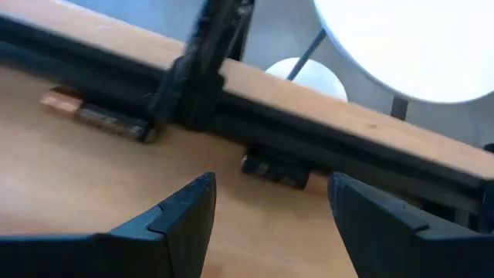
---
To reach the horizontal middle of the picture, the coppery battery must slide right.
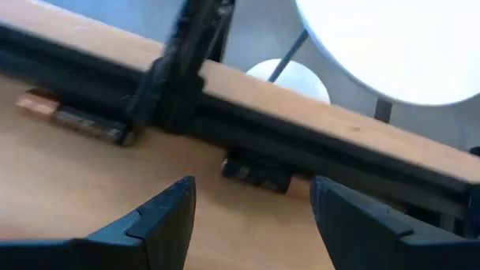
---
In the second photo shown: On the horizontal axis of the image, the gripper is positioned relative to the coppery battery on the right.
